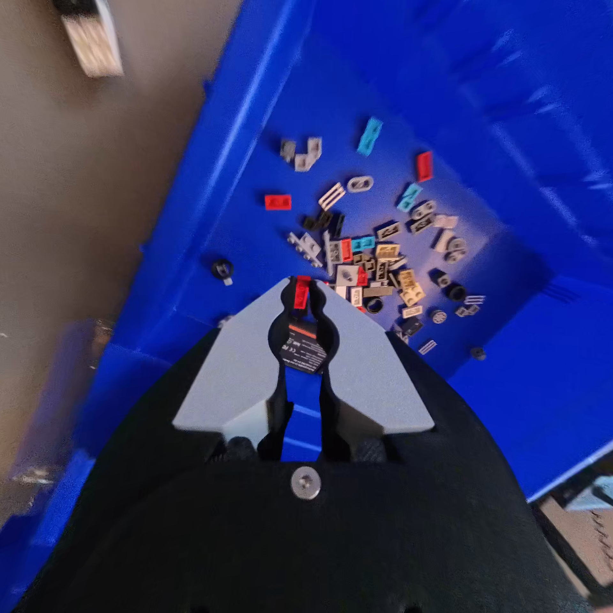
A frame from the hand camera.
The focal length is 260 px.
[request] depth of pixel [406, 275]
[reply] 0.198 m
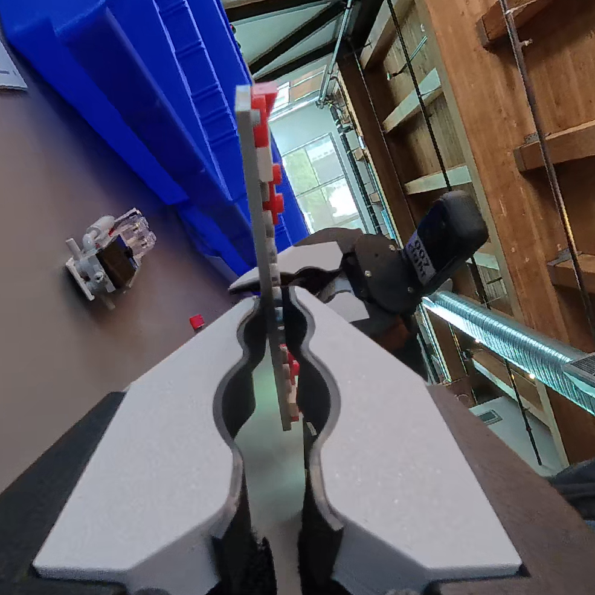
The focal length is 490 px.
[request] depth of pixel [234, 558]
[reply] 0.070 m
